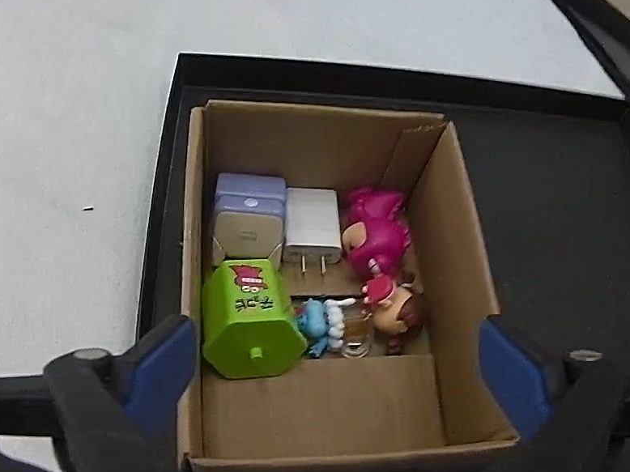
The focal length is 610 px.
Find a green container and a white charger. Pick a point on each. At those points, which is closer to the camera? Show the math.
Green container: pixel (246, 317), depth ≈ 30.5 cm
White charger: pixel (312, 236), depth ≈ 38.1 cm
Compare the depths: 30.5 < 38.1
Closer to the camera: green container
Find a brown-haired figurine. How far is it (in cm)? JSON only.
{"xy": [400, 313], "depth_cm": 35.3}
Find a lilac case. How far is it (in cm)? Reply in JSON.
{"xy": [248, 220], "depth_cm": 35.1}
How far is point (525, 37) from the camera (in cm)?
61.7
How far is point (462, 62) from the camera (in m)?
0.567
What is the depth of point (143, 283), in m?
0.340
